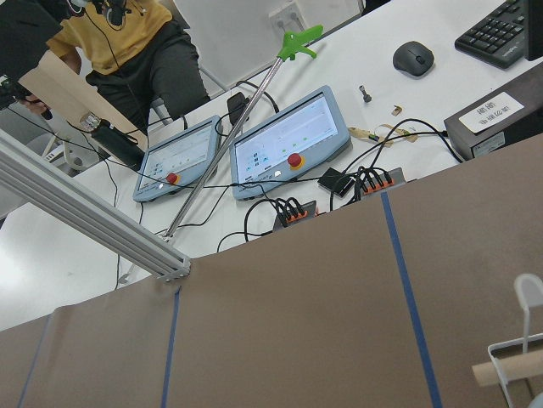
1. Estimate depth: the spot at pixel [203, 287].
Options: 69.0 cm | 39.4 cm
69.0 cm
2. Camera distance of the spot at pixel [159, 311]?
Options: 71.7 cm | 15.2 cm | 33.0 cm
71.7 cm
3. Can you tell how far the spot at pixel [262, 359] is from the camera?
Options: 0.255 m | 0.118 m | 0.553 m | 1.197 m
0.553 m
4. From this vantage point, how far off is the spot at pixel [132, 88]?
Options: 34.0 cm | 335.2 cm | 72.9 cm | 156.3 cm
156.3 cm
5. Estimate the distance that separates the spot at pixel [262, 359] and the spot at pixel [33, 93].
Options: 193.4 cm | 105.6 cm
105.6 cm
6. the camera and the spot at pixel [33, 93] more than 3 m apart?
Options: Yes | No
No
